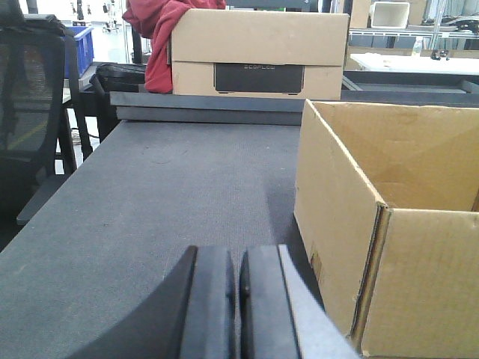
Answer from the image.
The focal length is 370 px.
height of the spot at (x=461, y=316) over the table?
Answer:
approx. 3.8 inches
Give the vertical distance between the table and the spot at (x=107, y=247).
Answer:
approx. 0.0 inches
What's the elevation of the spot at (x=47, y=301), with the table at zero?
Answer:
approx. 0.0 inches
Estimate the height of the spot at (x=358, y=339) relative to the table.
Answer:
approx. 2.4 inches
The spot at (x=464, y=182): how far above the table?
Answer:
approx. 3.1 inches
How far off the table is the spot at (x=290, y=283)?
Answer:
approx. 10.9 inches
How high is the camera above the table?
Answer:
approx. 13.2 inches
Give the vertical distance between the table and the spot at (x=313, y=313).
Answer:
approx. 11.0 inches
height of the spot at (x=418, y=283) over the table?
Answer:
approx. 5.2 inches
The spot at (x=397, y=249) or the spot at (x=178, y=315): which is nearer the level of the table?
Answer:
the spot at (x=397, y=249)
